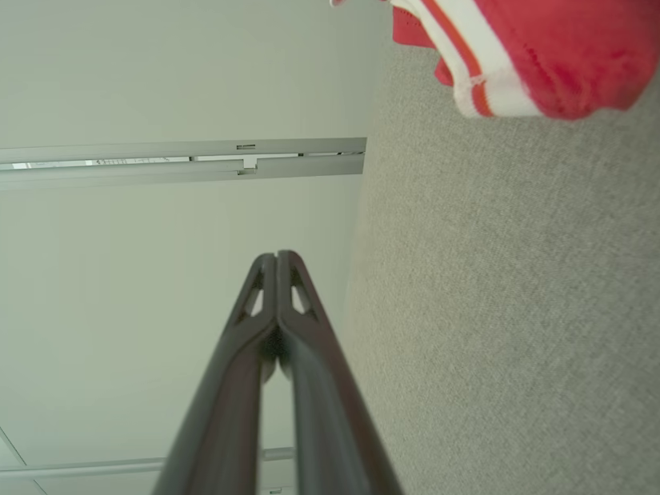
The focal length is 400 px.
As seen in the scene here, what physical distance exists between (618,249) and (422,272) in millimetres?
138

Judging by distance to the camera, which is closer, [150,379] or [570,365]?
[570,365]

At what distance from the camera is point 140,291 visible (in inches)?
33.33

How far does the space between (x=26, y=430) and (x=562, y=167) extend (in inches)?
56.90

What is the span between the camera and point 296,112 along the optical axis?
0.71 m

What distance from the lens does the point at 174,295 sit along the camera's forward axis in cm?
87.1

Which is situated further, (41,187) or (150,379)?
(150,379)

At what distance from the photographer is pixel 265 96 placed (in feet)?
2.22

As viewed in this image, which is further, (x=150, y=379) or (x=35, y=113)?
(x=150, y=379)

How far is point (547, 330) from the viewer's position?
0.18m

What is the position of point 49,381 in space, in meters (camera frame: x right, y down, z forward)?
(-0.737, 0.361, 0.947)

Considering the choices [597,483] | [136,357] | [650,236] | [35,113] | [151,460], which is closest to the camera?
[650,236]

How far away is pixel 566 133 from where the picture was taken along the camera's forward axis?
0.537 ft

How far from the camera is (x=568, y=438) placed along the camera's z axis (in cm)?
17.3

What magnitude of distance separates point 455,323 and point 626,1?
0.18 m

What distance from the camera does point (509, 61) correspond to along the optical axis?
11.4cm

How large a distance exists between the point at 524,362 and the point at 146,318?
88.1 cm

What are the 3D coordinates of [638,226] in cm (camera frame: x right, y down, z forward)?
(9.7, -0.7, 14.0)

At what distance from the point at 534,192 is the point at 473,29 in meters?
0.08

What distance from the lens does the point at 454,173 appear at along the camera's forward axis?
0.782ft

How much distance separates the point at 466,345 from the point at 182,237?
68.0cm

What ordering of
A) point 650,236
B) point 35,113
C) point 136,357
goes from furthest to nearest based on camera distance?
point 136,357, point 35,113, point 650,236

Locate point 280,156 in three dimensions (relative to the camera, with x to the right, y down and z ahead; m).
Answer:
(-0.093, -0.173, 0.743)
